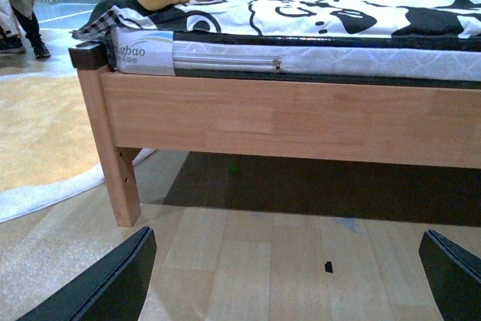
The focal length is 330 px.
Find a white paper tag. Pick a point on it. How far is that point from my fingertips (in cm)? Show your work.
Where the fingertips would meet: at (285, 241), depth: about 10.2 cm
White paper tag: at (143, 51), depth: about 64.1 cm
Ahead = object depth - fingertip depth = 64.1 - 10.2 = 53.9 cm
Right of the fingertips: about -22.9 cm
Down from the fingertips: about -25.6 cm
Distance = sqrt(ahead^2 + right^2 + down^2) = sqrt(53.9^2 + (-22.9)^2 + (-25.6)^2) = 63.9 cm
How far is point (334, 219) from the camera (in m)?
0.933
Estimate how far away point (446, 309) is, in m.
0.089
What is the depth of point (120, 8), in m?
0.620
